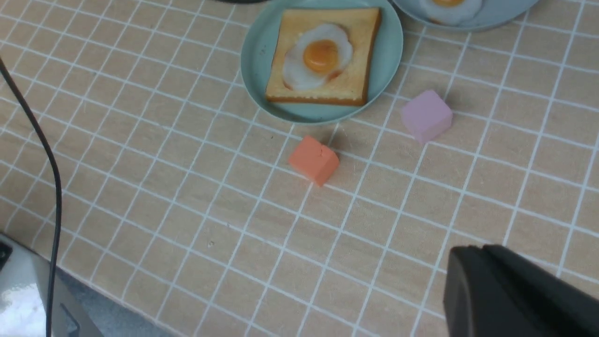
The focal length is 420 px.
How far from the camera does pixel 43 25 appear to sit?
0.63 m

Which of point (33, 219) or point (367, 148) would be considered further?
point (33, 219)

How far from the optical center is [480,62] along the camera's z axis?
44.8 cm

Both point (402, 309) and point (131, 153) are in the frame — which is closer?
point (402, 309)

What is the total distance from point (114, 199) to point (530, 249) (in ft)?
1.46

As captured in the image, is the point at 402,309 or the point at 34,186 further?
the point at 34,186

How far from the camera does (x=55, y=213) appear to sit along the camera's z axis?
0.52 meters

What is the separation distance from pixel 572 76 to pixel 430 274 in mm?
241

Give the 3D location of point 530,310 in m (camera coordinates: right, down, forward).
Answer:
(0.044, 0.026, 0.084)

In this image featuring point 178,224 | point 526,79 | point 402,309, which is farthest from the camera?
point 178,224

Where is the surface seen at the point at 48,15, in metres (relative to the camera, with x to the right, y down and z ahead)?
(-0.387, -0.240, 0.634)

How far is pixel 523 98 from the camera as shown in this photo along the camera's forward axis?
42.5cm

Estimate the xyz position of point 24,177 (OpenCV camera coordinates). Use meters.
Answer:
(-0.365, 0.001, 0.547)

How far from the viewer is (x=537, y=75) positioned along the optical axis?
0.43 metres

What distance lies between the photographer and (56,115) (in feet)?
1.86

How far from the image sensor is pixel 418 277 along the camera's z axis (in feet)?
1.30

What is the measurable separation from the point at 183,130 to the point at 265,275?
0.672ft

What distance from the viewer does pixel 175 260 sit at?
46.1cm

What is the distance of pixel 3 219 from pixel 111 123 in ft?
0.59

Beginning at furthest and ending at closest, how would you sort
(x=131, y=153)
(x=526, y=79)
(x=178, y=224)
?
(x=131, y=153) → (x=178, y=224) → (x=526, y=79)

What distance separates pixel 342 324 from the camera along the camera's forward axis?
0.40 meters

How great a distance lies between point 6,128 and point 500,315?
67.7 cm

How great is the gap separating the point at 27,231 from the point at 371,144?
0.43 metres
